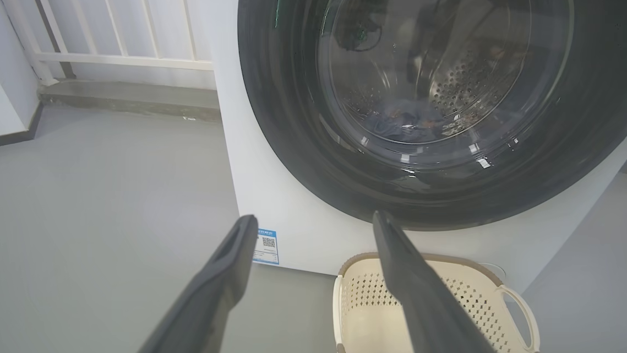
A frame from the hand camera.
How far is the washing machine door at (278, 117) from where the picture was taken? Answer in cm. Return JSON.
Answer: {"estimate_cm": 36.8}
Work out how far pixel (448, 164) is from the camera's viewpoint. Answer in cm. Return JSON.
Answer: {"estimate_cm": 38.2}
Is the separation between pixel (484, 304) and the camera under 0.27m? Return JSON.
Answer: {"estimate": false}
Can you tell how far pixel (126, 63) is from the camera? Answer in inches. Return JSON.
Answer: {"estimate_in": 48.0}
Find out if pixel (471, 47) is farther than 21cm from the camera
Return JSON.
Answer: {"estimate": true}
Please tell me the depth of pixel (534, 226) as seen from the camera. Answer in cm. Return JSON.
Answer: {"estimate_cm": 41.0}
